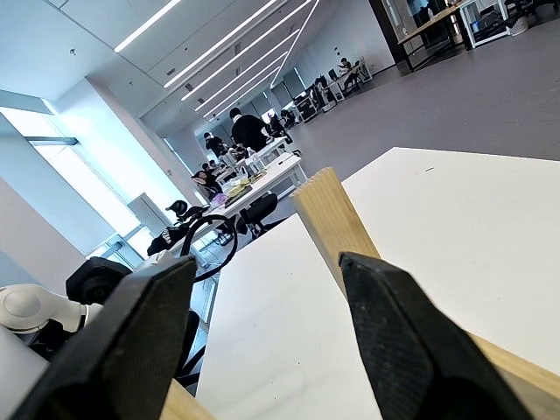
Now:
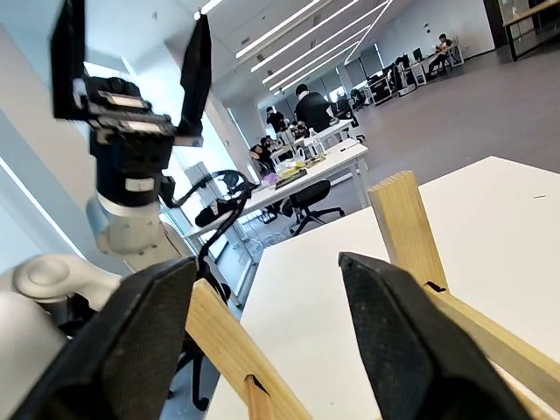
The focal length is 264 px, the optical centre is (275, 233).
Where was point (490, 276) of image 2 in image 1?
[400, 234]
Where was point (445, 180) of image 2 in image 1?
[364, 172]
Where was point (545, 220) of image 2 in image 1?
[434, 186]
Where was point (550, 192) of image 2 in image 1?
[436, 165]
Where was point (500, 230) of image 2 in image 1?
[405, 200]
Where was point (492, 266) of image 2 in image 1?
[401, 226]
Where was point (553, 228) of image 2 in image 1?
[439, 190]
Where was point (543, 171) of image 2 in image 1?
[430, 151]
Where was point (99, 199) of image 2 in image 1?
moved
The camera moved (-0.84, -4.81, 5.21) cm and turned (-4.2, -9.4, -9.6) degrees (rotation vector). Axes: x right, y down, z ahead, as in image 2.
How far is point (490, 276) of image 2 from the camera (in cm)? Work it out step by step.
Same point in image 1: (400, 234)
Lens distortion: small
Without the rotation = (400, 234) rotated by (4.2, 9.4, 9.6) degrees = (457, 241)
Parallax in y = 241 - 276 = -35 px
Pixels from centre = 241 - 233 = 8 px
Depth = (focal length × move down - pixels from centre × move ahead) / parallax = (264 × (-4.81) - 8 × 5.21) / (-35) = (-1269.84 - 41.68) / (-35) = -1311.52 / (-35) = 37.5 cm
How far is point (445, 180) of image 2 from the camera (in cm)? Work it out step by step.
Same point in image 1: (364, 172)
Lens distortion: small
Without the rotation = (364, 172) rotated by (4.2, 9.4, 9.6) degrees = (430, 167)
Parallax in x = 430 - 445 = -15 px
Pixels from centre = 430 - 275 = 155 px
Depth = (focal length × move right - pixels from centre × move ahead) / parallax = (264 × (-0.84) - 155 × 5.21) / (-15) = (-221.76 - 807.55) / (-15) = -1029.31 / (-15) = 68.6 cm
